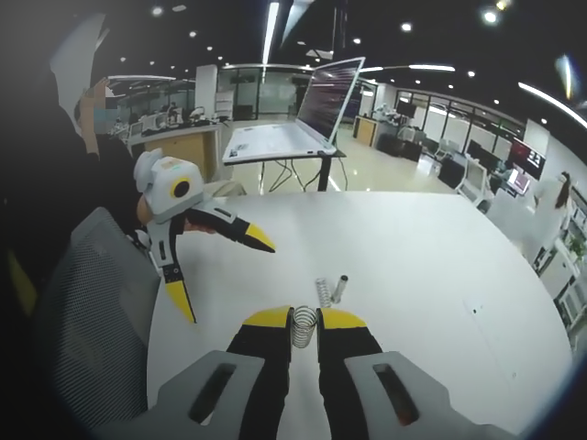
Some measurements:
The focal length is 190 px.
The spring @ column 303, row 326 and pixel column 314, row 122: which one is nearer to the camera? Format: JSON {"estimate": "spring @ column 303, row 326"}
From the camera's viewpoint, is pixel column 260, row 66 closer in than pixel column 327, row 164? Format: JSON {"estimate": false}
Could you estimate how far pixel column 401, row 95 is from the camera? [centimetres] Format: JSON {"estimate_cm": 489.0}
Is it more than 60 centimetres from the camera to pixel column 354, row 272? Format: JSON {"estimate": false}
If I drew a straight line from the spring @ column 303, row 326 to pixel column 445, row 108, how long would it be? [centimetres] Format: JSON {"estimate_cm": 675.1}
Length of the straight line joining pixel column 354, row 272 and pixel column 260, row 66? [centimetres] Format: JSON {"estimate_cm": 675.5}
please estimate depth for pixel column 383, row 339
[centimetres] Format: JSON {"estimate_cm": 23.3}
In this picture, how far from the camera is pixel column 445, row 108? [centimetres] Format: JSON {"estimate_cm": 386.4}
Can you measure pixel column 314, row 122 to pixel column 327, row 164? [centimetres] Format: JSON {"estimate_cm": 19.1}
